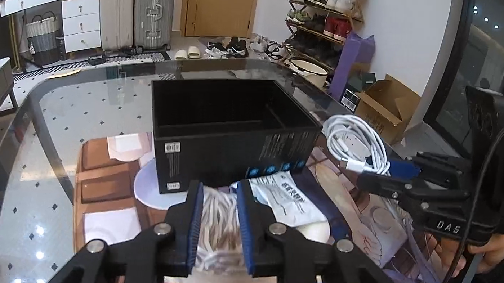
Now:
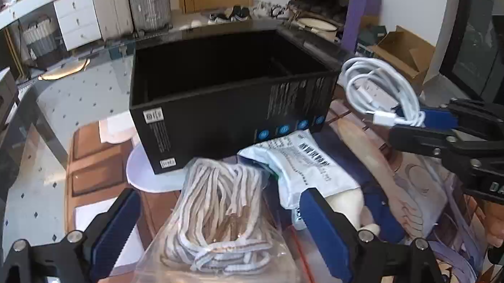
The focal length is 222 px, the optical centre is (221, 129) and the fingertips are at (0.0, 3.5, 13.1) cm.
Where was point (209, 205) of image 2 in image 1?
[212, 223]
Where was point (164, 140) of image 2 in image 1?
[175, 167]
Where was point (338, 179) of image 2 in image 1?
[311, 213]
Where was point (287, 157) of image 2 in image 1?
[271, 192]
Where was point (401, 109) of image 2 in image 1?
[371, 159]
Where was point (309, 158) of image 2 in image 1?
[289, 195]
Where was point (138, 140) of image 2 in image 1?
[147, 163]
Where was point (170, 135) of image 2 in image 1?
[181, 164]
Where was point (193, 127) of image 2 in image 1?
[201, 160]
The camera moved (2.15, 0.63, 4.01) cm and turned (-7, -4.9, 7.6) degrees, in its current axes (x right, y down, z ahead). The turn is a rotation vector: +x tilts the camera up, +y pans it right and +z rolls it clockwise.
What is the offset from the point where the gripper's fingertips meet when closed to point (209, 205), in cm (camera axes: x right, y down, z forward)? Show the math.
Match in image 1: (212, 223)
Lens distortion: small
Corrected for the turn = (212, 223) rotated by (7, 4.9, -7.6) degrees = (241, 192)
Disparity in x = 241 - 209 = 32 px
Pixels from centre = 241 - 221 = 20 px
Depth = (focal length * move right - pixels from centre * move ahead) / disparity = (222 * 2.15 - 20 * 4.01) / 32 = (477.3 - 80.2) / 32 = 397.1 / 32 = 12.4 cm
Right of the camera ≈ -0.7 cm
Down from the camera ≈ 4.5 cm
Offset = (right, down, depth) - fingertips = (-0.7, 4.5, 12.4) - (0.0, 3.5, 13.1) = (-0.7, 1.0, -0.7) cm
If I closed now, would that point be between the fingertips? yes
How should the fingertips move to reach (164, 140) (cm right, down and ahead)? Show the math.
Match in image 1: (175, 167)
Lens distortion: small
Corrected for the turn = (175, 167) rotated by (7, 4.9, -7.6) degrees = (198, 144)
Disparity in x = 198 - 164 = 34 px
Pixels from centre = 198 - 221 = -23 px
Depth = (focal length * move right - pixels from centre * move ahead) / disparity = (222 * 2.15 - (-23) * 4.01) / 34 = (477.3 - (-92.23)) / 34 = 569.53 / 34 = 16.8 cm
Right of the camera = (x - centre x) * depth / focal length = (164 - 221) * 16.8 / 222 = -4.3 cm
Down from the camera = (y - centre y) * depth / focal length = (140 - 129) * 16.8 / 222 = 0.8 cm
Offset = (right, down, depth) - fingertips = (-4.3, 0.8, 16.8) - (0.0, 3.5, 13.1) = (-4.3, -2.7, 3.7) cm
If I closed now, would that point be between the fingertips? no
